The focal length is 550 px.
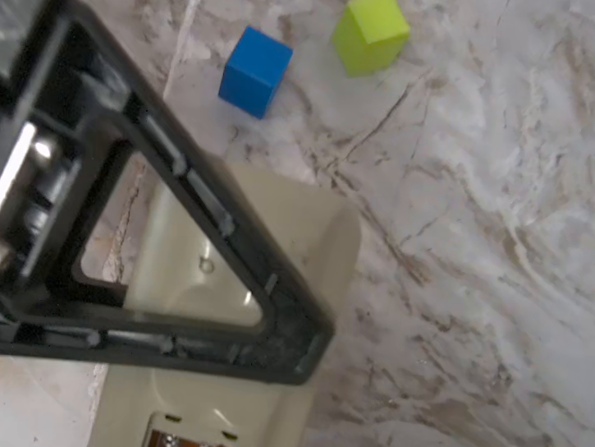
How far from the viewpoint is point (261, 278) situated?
116 millimetres

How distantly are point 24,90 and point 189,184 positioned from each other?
3.5 centimetres

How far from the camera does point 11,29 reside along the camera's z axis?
86mm

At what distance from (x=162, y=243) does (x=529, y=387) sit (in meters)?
0.267

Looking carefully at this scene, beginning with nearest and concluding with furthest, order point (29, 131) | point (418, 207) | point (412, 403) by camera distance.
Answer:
point (29, 131) < point (412, 403) < point (418, 207)

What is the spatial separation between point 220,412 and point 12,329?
49mm

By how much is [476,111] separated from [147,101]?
324 millimetres

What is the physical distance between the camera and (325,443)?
0.917ft

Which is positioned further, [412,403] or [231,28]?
[231,28]

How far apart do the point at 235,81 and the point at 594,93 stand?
246 millimetres

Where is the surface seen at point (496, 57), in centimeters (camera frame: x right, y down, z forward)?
(12.3, -10.0, 41.4)

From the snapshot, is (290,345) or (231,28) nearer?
(290,345)

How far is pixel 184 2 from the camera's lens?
36.0cm

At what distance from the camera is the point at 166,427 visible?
11.9cm

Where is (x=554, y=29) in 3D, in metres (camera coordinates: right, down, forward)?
(0.166, -0.120, 0.438)

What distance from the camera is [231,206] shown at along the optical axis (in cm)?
11.1

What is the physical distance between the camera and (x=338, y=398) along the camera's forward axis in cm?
29.1

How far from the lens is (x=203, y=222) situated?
109 millimetres

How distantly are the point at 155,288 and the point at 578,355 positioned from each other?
0.963ft

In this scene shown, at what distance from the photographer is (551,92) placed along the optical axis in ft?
1.362

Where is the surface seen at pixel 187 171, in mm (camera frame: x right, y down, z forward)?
(-22, -9, 107)

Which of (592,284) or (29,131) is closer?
(29,131)

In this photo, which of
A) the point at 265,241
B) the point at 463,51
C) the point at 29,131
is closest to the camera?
the point at 29,131
